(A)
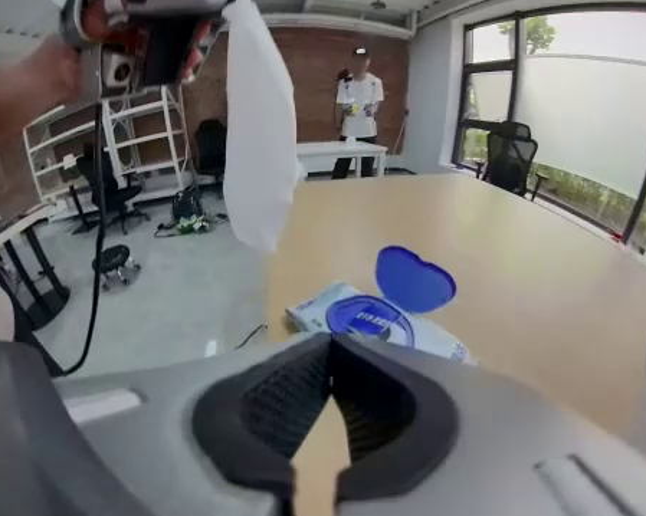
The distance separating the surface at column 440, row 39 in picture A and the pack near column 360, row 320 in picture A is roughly 4.46 m.
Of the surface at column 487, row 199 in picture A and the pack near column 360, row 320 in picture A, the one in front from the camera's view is the pack near column 360, row 320 in picture A.
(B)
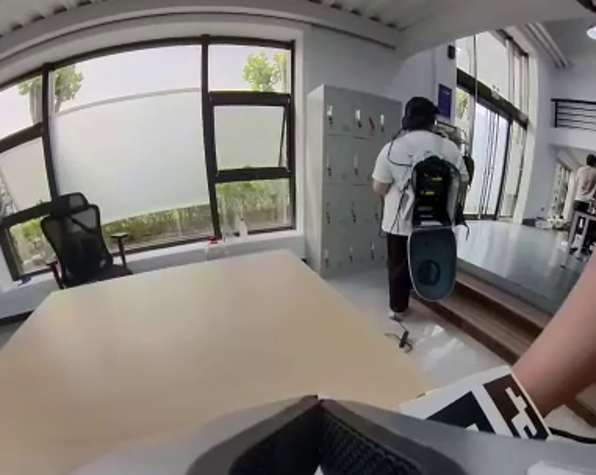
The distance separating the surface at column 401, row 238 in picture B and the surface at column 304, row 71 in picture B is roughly 2.27 m.
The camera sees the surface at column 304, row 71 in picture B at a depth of 2.59 m.
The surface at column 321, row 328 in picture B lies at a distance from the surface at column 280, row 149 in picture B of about 2.90 m.
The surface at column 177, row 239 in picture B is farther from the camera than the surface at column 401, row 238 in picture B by 1.20 m.
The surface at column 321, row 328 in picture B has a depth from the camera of 0.48 m.
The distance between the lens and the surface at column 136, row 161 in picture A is 2.90 m.
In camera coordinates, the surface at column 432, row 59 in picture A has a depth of 2.51 m.
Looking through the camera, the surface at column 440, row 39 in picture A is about 2.17 m away.
